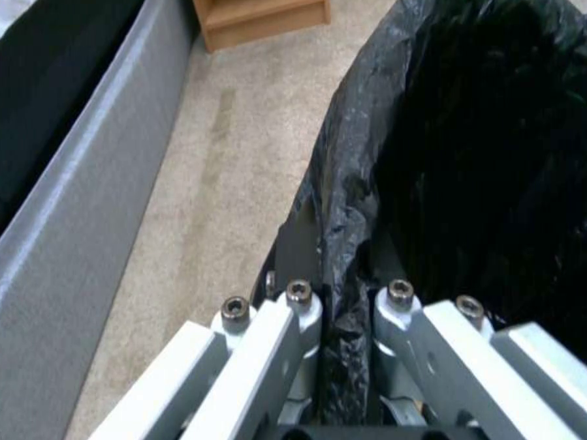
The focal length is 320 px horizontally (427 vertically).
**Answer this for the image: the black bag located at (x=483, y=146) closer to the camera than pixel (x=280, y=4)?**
Yes.

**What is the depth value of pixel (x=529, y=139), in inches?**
7.0 in.

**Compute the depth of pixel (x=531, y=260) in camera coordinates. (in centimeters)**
20.8 cm.

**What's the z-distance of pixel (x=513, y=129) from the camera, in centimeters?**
17.7 cm.

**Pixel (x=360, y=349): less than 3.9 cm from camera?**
No.

